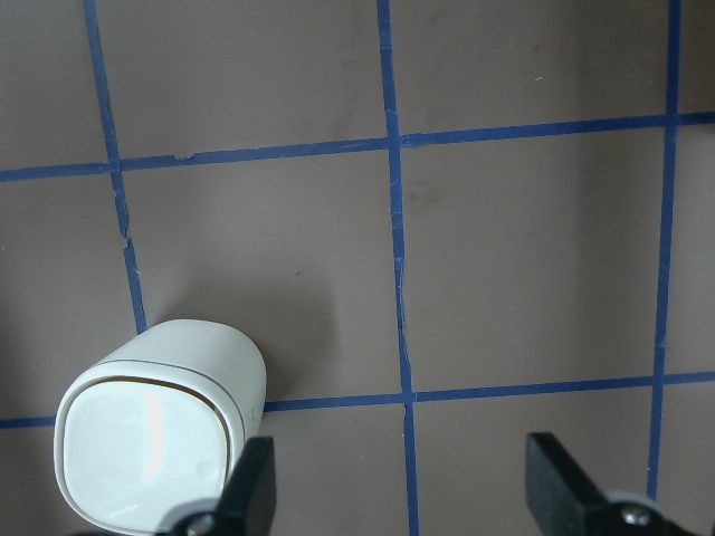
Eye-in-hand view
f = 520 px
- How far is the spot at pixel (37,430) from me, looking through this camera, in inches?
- 19.9 in
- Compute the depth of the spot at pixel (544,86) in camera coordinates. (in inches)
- 17.0 in
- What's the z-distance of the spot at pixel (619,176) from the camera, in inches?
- 17.6 in
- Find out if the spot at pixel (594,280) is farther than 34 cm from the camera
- yes
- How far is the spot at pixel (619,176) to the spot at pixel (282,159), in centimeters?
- 29.3 cm
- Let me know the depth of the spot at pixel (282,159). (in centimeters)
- 44.6 cm
